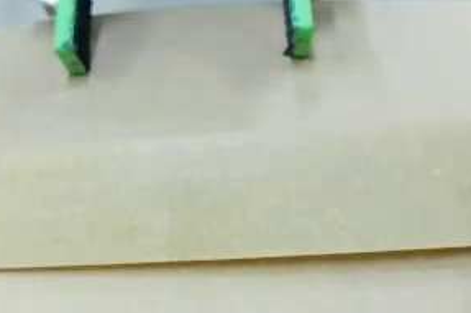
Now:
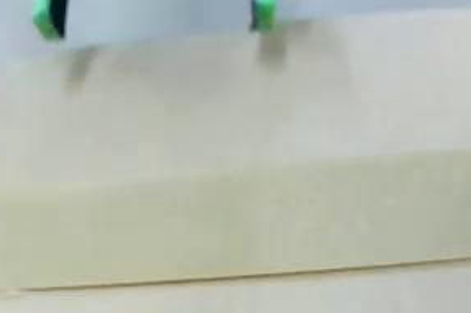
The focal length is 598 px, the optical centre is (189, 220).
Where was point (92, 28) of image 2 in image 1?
hidden
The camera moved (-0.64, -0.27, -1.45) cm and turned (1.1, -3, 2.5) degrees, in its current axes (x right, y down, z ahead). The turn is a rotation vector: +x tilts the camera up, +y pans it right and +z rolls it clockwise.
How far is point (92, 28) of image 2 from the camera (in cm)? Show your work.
In image 1: hidden, so can't triangulate
Depth by eye ~ 51.0 cm
